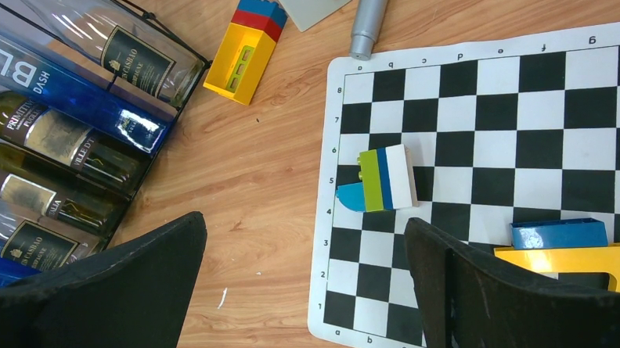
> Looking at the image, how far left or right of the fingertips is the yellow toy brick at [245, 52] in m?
left: 0.099
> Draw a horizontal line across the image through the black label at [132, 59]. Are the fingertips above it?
no
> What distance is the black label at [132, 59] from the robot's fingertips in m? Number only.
0.407
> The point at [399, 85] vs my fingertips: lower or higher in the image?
higher
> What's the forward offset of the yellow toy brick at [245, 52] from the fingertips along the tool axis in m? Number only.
0.370
